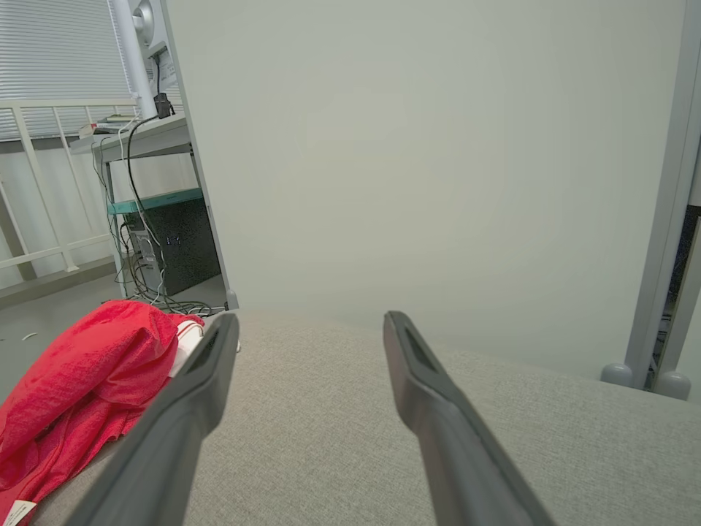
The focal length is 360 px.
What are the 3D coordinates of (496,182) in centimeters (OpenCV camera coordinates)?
(22.8, -12.7, 59.9)

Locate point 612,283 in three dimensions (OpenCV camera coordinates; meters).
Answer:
(0.377, 0.030, 0.563)

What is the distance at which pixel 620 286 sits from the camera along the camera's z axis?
55.9 cm

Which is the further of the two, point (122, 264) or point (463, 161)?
point (122, 264)

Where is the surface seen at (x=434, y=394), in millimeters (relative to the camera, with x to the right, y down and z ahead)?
(18, 29, 81)

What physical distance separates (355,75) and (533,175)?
1.143 ft

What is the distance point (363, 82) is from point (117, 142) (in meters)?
0.923

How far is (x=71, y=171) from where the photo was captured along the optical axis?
188.4 centimetres

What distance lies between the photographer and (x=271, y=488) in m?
0.258

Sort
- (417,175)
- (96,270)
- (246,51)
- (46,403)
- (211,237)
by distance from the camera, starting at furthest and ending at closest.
(96,270) > (211,237) > (246,51) > (417,175) > (46,403)

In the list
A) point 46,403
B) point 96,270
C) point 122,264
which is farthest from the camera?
point 96,270

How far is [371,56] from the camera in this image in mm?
632

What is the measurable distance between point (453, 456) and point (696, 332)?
65.3cm

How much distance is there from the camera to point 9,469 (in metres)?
0.263

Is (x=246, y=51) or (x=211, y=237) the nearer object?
(x=246, y=51)

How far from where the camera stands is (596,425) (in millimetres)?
312

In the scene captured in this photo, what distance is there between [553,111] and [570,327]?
330 millimetres

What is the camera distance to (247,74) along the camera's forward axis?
2.543 feet

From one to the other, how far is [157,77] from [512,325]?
1218mm

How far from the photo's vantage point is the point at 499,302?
0.655 meters

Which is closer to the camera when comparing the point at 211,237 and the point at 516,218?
the point at 516,218

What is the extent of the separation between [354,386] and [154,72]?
119.9 centimetres

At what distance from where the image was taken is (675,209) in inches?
19.98
